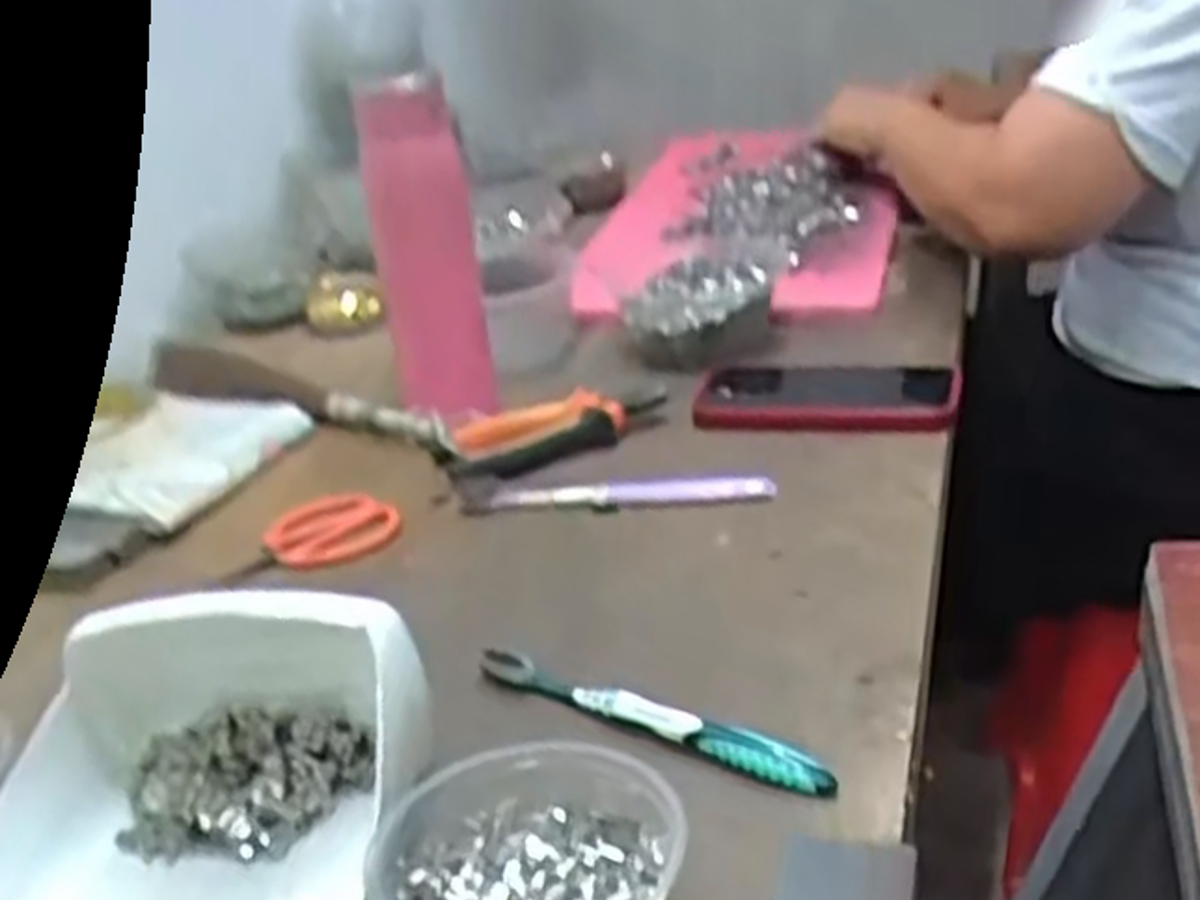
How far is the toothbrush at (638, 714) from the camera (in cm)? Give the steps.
Edge pixels: (482, 654), (837, 786)
Physical span across the line of sight ≈ 16.5 cm
Span in the image = √((837 - 482)² + (786 - 654)²) = 379 px
Focal length ≈ 1290 px
Distance = focal length × physical span / span in the image = 1290 × 16.5 / 379 = 56.2 cm
